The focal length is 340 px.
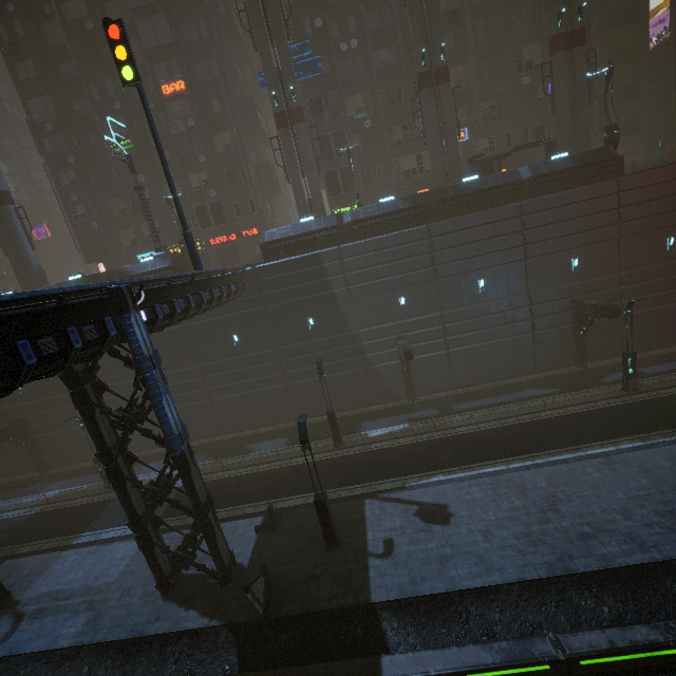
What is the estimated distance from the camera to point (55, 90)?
30.3 metres

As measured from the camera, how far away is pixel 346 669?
1009 cm

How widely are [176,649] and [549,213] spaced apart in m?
28.8

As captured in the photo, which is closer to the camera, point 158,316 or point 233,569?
point 158,316

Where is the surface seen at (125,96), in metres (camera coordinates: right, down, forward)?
(-19.04, -21.59, 30.23)

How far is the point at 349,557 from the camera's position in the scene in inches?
526

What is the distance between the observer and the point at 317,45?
28.2 m

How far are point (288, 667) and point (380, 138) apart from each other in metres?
35.6

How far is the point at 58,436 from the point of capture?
88.6 ft

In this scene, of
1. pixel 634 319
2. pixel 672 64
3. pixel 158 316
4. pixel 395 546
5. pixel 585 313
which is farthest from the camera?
pixel 672 64

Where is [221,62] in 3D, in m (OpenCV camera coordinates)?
(-10.43, -24.60, 30.22)

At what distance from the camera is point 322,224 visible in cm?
2312

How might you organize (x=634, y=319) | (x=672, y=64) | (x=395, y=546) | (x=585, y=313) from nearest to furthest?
(x=395, y=546) < (x=585, y=313) < (x=634, y=319) < (x=672, y=64)

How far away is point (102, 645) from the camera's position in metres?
12.3

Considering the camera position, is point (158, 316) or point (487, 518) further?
point (487, 518)

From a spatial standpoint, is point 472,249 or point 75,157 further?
point 75,157

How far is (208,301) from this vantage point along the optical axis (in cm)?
1756

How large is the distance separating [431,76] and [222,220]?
2074 cm

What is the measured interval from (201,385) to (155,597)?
14.1 metres

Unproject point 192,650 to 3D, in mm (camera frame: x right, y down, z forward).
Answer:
(-5082, 10923, 11828)

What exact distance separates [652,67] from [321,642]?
48.2m

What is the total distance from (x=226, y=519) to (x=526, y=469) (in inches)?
582

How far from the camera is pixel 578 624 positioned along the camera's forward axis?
10.3 metres
